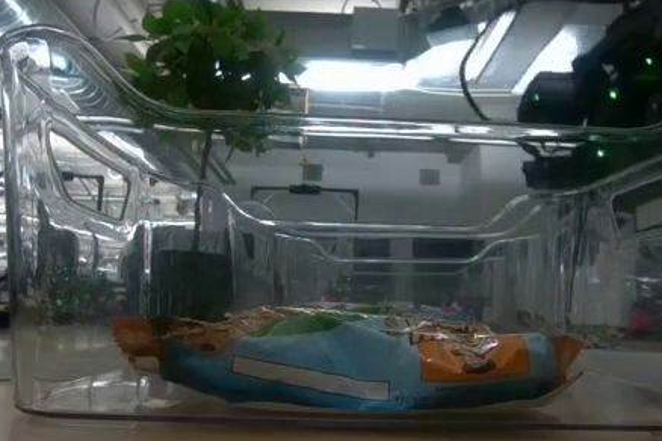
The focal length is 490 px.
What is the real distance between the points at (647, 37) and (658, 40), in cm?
1.0
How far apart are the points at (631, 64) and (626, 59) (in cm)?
1.2
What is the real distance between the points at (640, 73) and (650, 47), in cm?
4.3
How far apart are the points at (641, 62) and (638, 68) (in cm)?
1.2
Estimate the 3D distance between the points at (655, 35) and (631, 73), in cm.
5.4
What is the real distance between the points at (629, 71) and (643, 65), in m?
0.017
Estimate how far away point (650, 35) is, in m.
0.501
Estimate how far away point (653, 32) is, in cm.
49.9
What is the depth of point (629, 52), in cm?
51.2
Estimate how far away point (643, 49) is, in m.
0.504
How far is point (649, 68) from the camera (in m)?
0.538
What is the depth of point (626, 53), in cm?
51.5
